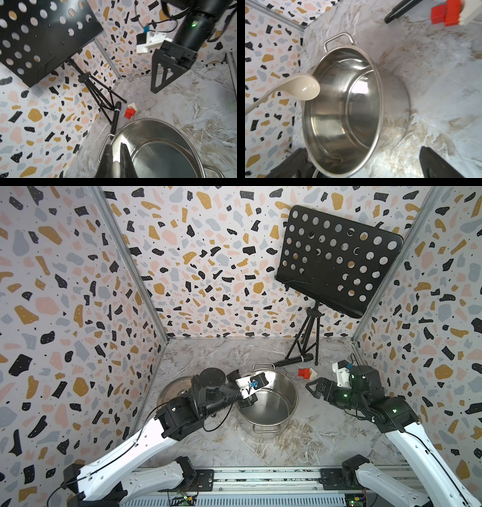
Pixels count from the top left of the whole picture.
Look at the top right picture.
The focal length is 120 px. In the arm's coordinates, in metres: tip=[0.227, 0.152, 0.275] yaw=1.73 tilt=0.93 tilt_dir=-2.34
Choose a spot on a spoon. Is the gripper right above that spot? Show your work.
Spoon: pixel (307, 88)
Spot straight below the gripper: (434, 128)
Error right in the image ≈ -0.208 m
Error up in the image ≈ 0.081 m
Image right, in the arm's axes = (cos(yaw), sin(yaw)) = (cos(1.73), sin(1.73)) = (-0.159, 0.987)
Image up, in the arm's axes = (-sin(yaw), cos(yaw)) = (-0.987, -0.159)
Move = error right · image right + error up · image up = -0.208 · (-0.159, 0.987) + 0.081 · (-0.987, -0.159) = (-0.047, -0.218) m
New position = tip + move = (0.227, 0.152) + (-0.047, -0.218) = (0.180, -0.066) m
Distance to move = √((-0.047)² + (-0.218)²) = 0.223 m
Lined up (within 0.02 m)? 0.223 ≥ 0.02, so no
